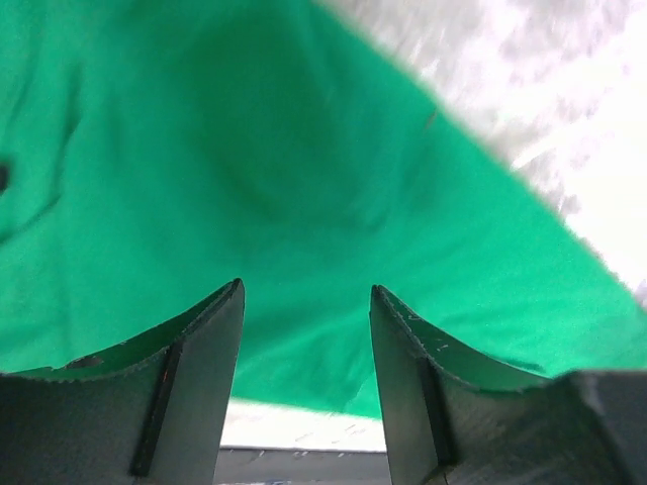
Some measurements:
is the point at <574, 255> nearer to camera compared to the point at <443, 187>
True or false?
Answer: False.
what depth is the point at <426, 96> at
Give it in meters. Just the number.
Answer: 0.150
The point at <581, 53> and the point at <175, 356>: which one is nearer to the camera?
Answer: point at <175, 356>
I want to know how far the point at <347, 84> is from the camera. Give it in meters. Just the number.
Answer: 0.138
